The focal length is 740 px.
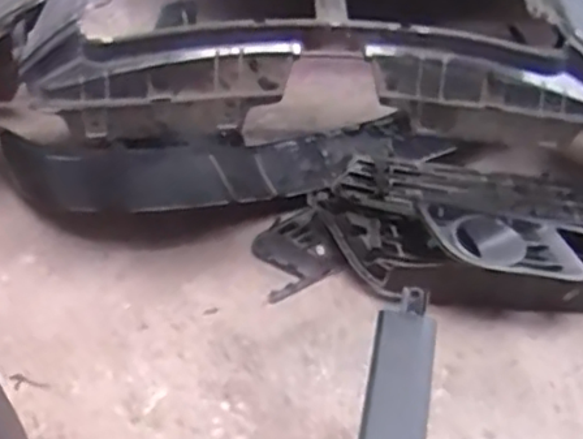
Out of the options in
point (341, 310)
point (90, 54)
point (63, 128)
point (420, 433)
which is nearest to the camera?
point (420, 433)

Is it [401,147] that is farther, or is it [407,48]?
[401,147]

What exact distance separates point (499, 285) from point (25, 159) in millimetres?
979

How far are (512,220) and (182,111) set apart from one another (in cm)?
65.7

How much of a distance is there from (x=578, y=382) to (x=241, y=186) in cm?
75.1

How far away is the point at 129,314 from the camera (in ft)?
4.483

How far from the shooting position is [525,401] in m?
1.343

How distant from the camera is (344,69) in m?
1.791

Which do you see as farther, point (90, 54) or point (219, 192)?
point (219, 192)

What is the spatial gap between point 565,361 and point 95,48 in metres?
1.004

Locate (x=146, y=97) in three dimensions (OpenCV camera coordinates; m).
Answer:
(-0.236, -0.197, 1.217)

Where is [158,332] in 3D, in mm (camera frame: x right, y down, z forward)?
(-248, 210, 1357)

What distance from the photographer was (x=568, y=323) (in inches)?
56.20

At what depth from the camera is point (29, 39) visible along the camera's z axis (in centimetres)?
153.4

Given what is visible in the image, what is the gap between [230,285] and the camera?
1441mm

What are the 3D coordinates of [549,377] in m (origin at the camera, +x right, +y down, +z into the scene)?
(0.480, 0.294, 1.374)

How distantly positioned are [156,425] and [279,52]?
0.656 metres

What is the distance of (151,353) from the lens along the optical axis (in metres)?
1.329

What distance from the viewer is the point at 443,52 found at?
121.3cm

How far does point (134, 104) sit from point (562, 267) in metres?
0.799

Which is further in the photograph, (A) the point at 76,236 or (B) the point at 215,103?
(A) the point at 76,236

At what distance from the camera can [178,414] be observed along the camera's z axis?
1.274 m

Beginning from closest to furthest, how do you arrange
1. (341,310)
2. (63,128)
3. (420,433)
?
(420,433), (341,310), (63,128)
